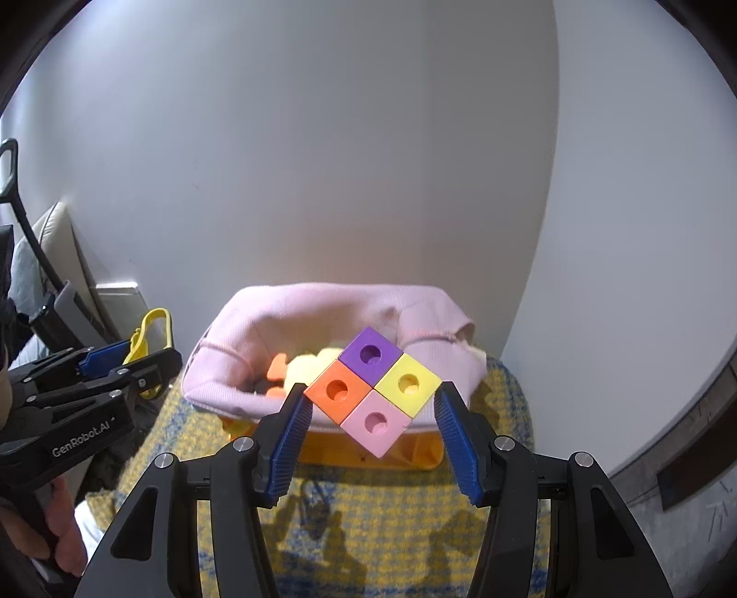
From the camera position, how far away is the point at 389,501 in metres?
0.293

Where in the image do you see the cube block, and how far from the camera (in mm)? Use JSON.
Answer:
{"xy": [373, 396], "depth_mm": 106}

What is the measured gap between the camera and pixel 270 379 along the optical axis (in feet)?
1.080

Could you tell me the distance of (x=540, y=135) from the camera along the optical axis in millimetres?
277

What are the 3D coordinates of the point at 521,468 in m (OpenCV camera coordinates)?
(0.040, 0.042, 0.062)

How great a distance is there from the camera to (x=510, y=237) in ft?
1.252

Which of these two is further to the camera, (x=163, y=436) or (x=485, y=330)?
(x=485, y=330)

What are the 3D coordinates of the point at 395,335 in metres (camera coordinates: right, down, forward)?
(0.027, 0.025, 0.365)

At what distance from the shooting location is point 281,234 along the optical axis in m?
0.437

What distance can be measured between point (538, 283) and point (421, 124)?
0.307 meters

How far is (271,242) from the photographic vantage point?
0.449 m

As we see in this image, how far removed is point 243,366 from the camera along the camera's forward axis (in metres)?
0.308

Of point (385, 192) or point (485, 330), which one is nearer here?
point (385, 192)

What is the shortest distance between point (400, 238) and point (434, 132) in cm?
16.8

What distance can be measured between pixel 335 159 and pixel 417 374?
1.151ft

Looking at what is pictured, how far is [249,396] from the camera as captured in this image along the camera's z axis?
247 millimetres

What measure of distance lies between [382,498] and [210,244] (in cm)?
52.0

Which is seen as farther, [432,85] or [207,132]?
[207,132]
